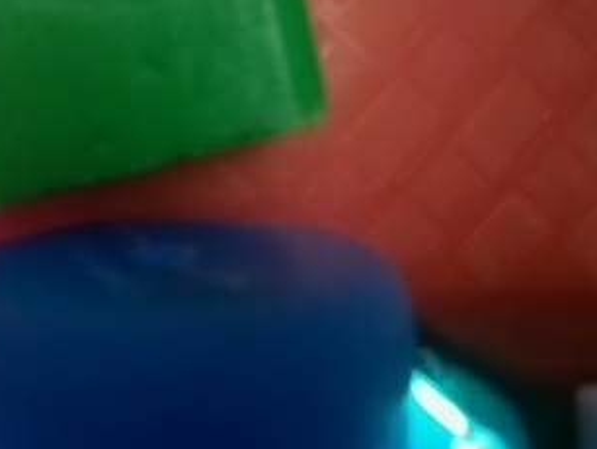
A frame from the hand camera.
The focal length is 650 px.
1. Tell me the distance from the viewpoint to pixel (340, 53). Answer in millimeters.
67 millimeters
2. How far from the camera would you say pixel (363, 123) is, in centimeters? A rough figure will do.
7 centimeters
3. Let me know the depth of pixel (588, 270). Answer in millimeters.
80 millimeters
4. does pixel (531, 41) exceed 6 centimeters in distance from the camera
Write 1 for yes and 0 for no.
1
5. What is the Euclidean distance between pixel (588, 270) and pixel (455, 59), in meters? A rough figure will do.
0.03 meters
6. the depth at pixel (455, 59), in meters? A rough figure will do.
0.07 meters
